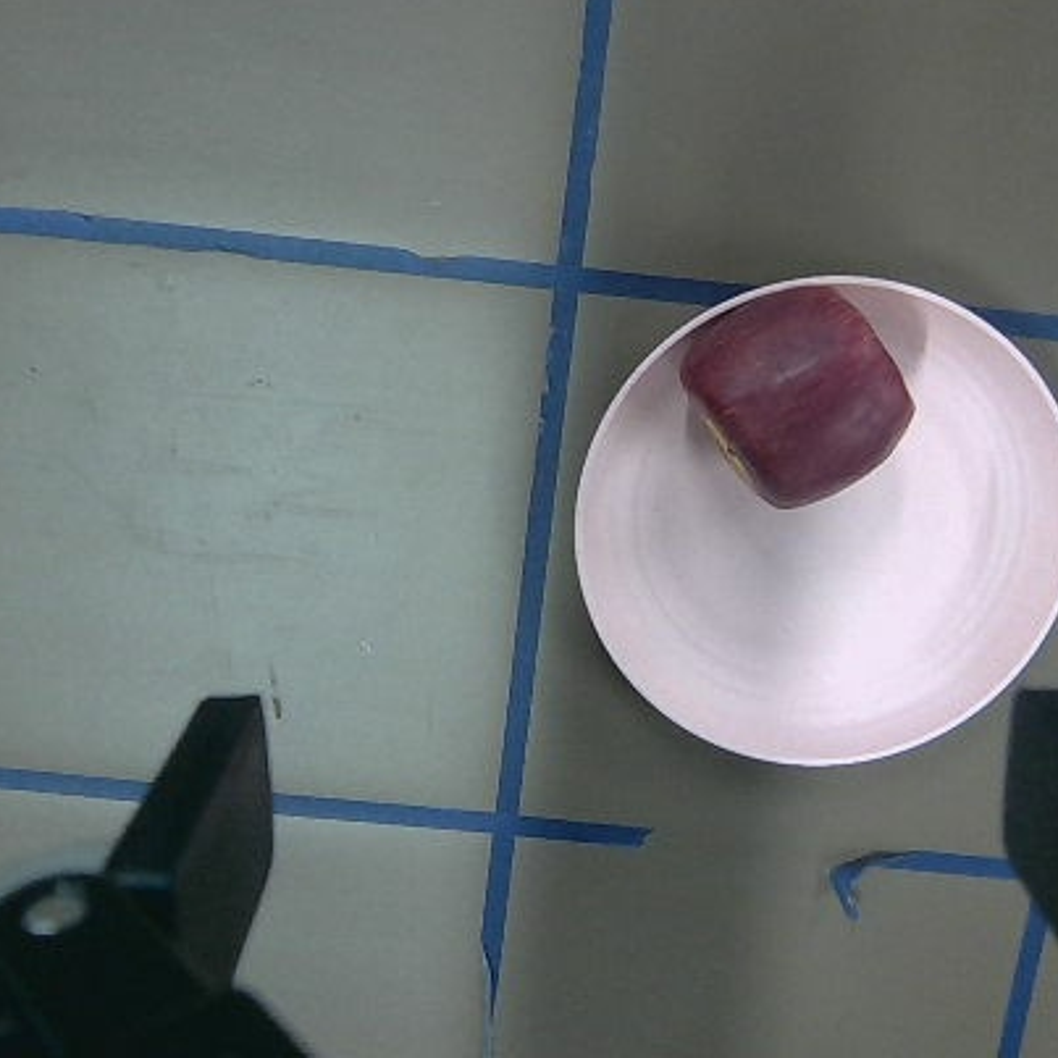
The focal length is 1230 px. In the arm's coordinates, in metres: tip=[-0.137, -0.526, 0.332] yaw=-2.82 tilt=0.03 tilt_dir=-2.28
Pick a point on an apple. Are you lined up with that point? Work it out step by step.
Apple: at (791, 376)
Where the gripper would land: (571, 361)
Error right in the picture ≈ 0.073 m
Error up in the picture ≈ 0.004 m
Picture right, in the arm's axes = (cos(yaw), sin(yaw)) = (cos(-2.82), sin(-2.82)) = (-0.949, -0.316)
Picture up, in the arm's axes = (-sin(yaw), cos(yaw)) = (0.316, -0.949)
Move = error right * picture right + error up * picture up = 0.073 * (-0.949, -0.316) + 0.004 * (0.316, -0.949) = (-0.068, -0.027) m
Target = tip + move = (-0.137, -0.526) + (-0.068, -0.027) = (-0.205, -0.553) m
Distance to move = sqrt((-0.068)^2 + (-0.027)^2) = 0.073 m
Lined up (within 0.02 m)? 0.073 >= 0.02, so no
